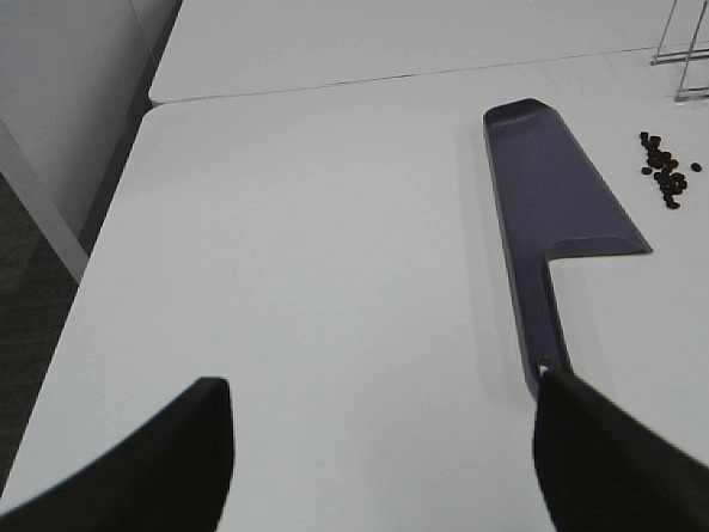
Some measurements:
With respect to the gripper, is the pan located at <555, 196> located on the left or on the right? Relative to the end effector, the pan located at <555, 196> falls on the right.
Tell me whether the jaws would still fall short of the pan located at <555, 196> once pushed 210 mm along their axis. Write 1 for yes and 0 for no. 1
